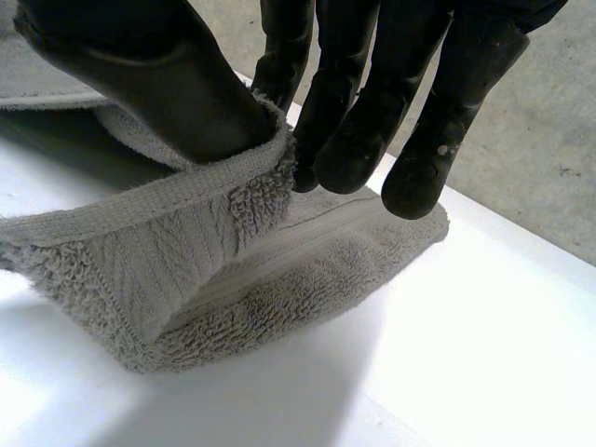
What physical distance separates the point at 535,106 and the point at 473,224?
224 millimetres

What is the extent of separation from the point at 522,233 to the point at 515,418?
43.8 centimetres

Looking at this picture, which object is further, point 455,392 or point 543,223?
point 543,223

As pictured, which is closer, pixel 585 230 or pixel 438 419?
pixel 438 419

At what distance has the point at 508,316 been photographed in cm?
28.9

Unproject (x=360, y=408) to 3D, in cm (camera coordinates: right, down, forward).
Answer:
(3.1, 8.9, 17.3)

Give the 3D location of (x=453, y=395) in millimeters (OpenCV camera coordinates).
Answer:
(87, 96, 199)

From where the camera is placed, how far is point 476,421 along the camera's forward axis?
0.191m

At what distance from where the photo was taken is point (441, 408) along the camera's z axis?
19.0 centimetres

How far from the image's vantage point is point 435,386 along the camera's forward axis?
0.656ft

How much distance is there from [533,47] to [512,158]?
0.538 feet

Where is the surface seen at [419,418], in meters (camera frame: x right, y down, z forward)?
(0.062, 0.098, 0.180)

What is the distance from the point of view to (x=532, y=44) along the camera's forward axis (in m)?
0.538

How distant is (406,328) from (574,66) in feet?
1.734

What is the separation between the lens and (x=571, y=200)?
0.566 metres

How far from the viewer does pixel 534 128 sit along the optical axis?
564mm

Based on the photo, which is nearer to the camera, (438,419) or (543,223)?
(438,419)

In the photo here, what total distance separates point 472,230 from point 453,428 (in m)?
0.344

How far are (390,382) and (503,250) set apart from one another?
1.084 ft

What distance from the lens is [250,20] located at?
729 mm

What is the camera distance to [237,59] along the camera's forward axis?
30.08 inches
